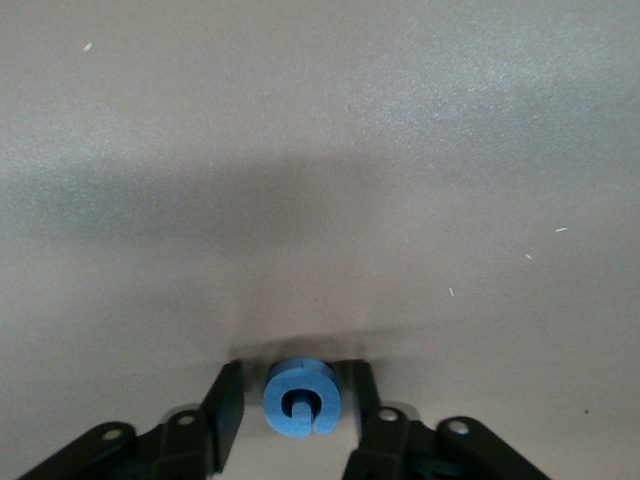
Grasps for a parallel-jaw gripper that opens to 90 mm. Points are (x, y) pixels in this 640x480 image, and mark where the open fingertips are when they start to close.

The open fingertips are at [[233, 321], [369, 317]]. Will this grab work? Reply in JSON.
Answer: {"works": false, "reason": "misses"}

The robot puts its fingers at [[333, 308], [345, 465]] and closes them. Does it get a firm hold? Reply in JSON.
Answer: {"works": false, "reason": "slips"}

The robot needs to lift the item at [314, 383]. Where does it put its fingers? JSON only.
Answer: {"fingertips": [[237, 394], [366, 394]]}

